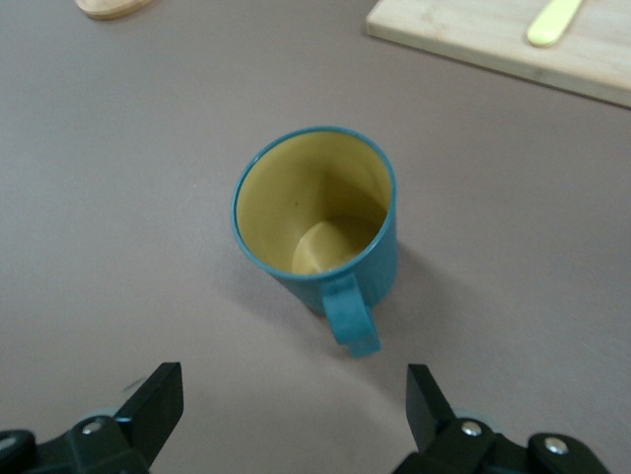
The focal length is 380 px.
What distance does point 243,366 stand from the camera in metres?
0.254

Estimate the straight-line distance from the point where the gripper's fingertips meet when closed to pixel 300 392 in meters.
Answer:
0.081

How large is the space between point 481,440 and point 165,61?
443 millimetres

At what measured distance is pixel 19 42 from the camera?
19.20 inches

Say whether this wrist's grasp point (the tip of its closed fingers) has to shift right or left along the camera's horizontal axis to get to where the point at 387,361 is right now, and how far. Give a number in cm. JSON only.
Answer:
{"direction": "right", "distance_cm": 5.3}

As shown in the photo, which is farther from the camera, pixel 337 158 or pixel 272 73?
pixel 272 73

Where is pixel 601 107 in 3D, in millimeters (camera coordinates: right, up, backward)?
(203, 96, -272)

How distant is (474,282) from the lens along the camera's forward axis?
24.2cm

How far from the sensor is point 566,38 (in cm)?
28.3

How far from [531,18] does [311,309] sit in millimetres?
284

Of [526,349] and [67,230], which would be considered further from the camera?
[67,230]

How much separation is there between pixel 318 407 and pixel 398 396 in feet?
0.160

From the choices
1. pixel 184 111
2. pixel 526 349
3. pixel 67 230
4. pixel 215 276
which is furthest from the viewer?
pixel 184 111

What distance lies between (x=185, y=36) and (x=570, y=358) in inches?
17.98

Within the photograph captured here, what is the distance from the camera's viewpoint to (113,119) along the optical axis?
0.386m

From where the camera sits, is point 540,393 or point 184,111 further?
point 184,111

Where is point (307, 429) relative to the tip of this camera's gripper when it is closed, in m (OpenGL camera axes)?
(0.003, -0.051, -0.065)

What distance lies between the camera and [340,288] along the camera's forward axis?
0.168m

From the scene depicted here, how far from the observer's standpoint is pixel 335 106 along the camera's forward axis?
32.7 cm

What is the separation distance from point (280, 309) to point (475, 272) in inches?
5.18

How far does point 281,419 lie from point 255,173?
14.9 cm

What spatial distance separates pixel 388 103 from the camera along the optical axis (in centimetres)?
31.6

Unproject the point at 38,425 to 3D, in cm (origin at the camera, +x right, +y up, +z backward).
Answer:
(-19.8, -13.0, -26.9)

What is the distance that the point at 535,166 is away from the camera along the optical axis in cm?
26.5

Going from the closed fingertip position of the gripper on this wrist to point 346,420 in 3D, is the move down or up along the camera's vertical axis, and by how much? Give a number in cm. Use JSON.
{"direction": "down", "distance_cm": 4.4}

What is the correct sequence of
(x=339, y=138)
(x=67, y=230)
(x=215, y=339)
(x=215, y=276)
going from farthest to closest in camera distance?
(x=67, y=230) > (x=215, y=276) > (x=215, y=339) > (x=339, y=138)

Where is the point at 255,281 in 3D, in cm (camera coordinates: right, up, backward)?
(-4.5, -2.9, -27.7)
